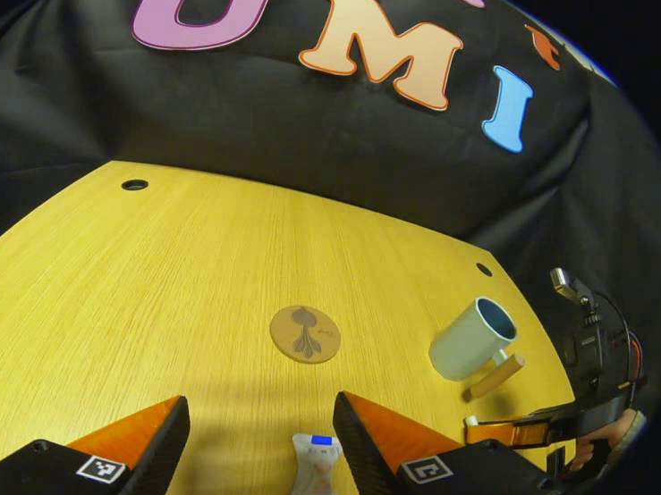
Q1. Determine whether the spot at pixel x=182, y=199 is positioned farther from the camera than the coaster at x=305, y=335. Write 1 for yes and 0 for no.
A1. 1

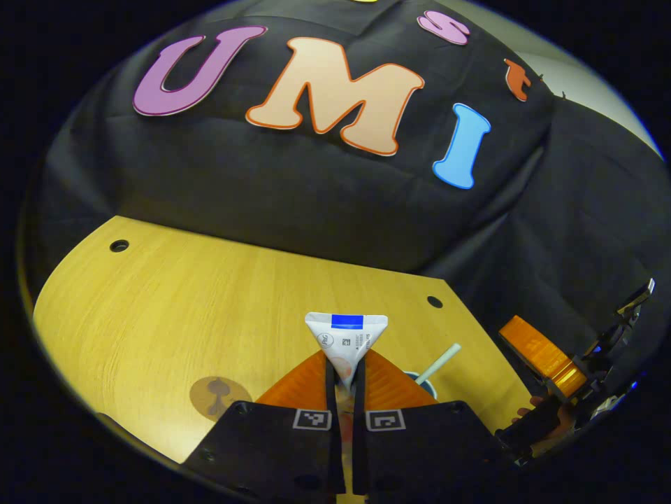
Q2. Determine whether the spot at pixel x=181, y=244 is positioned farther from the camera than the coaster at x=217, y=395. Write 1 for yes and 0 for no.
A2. 1

